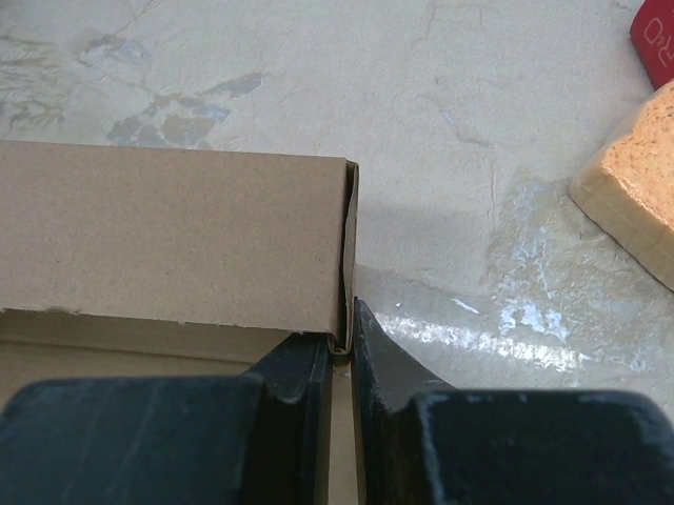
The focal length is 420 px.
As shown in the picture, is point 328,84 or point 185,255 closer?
point 185,255

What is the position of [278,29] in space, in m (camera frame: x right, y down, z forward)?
(-0.039, -0.135, 0.242)

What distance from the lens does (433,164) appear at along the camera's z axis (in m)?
0.208

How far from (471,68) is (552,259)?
111 millimetres

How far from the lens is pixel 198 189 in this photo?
0.107 m

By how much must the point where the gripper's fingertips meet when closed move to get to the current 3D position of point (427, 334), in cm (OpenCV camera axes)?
(3.8, 1.5, 3.5)

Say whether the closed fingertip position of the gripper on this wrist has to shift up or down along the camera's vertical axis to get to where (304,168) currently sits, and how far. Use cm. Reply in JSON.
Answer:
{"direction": "up", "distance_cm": 4.2}

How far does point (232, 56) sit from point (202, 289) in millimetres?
193

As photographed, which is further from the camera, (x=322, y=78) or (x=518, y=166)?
(x=322, y=78)

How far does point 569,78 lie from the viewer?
215 millimetres

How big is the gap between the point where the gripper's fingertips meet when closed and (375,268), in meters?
0.050

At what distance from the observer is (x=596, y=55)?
0.217 metres

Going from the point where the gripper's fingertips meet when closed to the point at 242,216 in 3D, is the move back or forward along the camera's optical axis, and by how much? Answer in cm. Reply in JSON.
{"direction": "back", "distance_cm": 4.5}

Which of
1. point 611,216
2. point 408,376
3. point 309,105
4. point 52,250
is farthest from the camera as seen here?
point 309,105

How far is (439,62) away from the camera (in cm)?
22.5

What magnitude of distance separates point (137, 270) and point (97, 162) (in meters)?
0.035

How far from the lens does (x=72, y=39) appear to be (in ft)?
0.837

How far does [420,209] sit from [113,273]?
141 mm

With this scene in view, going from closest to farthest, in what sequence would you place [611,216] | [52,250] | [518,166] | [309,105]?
[52,250], [611,216], [518,166], [309,105]

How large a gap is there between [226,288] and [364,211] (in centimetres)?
11.7

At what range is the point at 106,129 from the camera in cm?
23.3

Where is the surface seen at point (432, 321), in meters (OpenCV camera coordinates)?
(0.039, 0.028, 0.185)

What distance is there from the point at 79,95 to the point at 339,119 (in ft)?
0.515

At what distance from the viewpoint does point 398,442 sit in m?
0.041

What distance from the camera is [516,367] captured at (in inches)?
6.95

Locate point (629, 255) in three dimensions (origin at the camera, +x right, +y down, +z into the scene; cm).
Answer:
(12.8, -0.2, 18.6)
